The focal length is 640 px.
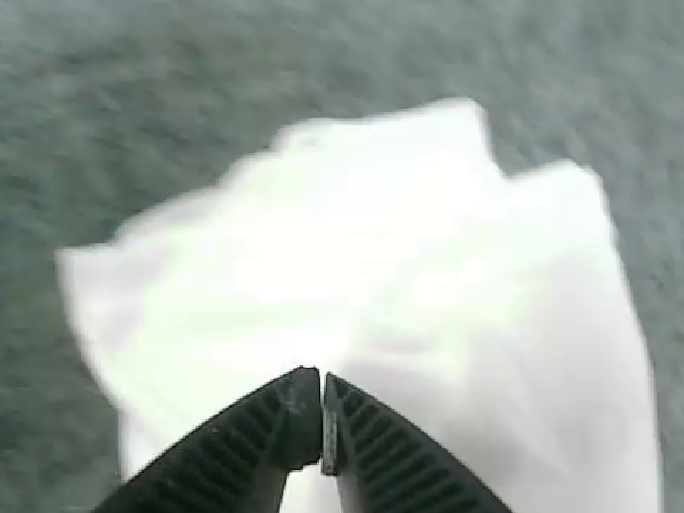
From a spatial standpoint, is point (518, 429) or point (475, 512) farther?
point (518, 429)

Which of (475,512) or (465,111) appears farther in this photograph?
(465,111)

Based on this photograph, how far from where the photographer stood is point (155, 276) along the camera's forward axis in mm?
169

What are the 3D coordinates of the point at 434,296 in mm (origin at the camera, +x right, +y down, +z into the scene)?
(27, 11, 183)

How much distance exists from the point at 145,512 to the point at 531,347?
13.0 centimetres

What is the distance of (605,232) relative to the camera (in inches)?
7.61

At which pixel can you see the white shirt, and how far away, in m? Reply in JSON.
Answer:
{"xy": [462, 256], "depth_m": 0.184}

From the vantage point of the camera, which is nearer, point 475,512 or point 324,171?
point 475,512

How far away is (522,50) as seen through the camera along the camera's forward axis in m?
0.187

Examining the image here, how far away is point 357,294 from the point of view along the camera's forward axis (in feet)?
0.587

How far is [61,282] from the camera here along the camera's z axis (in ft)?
0.542

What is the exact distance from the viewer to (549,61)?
0.188m

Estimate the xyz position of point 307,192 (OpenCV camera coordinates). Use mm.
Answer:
(-9, -17, 176)

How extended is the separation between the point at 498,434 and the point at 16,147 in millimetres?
150

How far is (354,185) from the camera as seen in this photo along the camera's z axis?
7.02 inches

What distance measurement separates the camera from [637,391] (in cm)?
19.5

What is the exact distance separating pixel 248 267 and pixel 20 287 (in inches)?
2.21

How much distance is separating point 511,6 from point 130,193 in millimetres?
118
